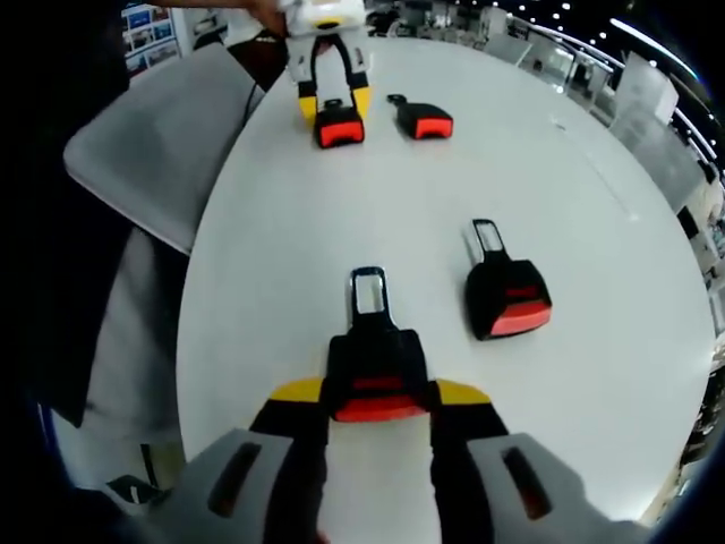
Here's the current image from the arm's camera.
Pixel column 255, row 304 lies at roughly 14.9 centimetres from the camera.
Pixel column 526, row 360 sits 12.7 centimetres from the camera.
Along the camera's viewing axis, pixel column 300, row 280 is 15.7 centimetres out.
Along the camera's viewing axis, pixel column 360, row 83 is 21.1 centimetres out.
